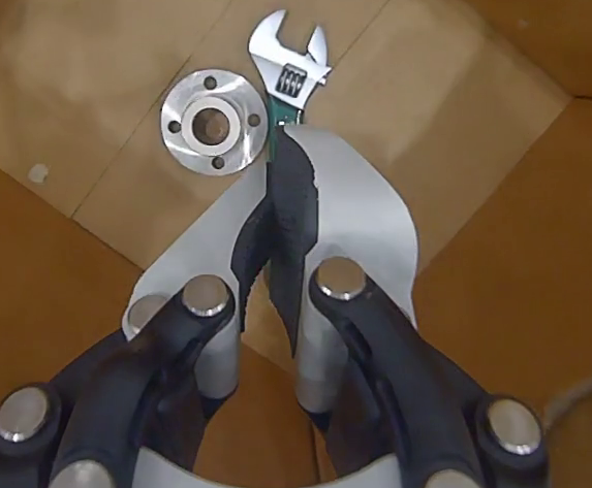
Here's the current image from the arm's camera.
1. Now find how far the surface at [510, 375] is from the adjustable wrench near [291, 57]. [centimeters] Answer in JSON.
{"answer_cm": 17.2}
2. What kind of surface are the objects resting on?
Brown cardboard
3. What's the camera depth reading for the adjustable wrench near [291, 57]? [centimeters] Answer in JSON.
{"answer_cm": 24.2}
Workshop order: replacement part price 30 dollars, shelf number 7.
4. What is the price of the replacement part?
The replacement part costs 30 dollars.
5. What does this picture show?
A robot gripper's two fingers reach toward an adjustable wrench that lies beside a round metal flange on a brown cardboard surface.
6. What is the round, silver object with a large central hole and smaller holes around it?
It is a metal flange.
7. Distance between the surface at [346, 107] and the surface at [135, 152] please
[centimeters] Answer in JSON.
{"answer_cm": 11.6}
